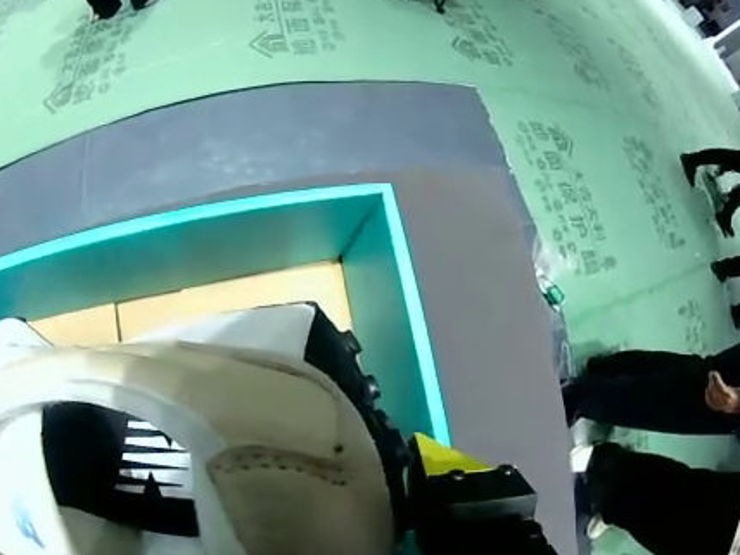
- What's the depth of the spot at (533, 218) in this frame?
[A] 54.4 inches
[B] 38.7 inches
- [A] 54.4 inches
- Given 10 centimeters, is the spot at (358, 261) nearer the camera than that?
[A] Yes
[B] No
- [B] No
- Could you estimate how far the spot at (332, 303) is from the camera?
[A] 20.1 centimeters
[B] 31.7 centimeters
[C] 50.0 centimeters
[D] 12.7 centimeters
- [B] 31.7 centimeters
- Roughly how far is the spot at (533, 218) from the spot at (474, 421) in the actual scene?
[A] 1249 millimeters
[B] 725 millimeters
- [A] 1249 millimeters
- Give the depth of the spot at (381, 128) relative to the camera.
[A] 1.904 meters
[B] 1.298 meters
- [B] 1.298 meters
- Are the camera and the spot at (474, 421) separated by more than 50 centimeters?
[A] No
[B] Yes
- [A] No
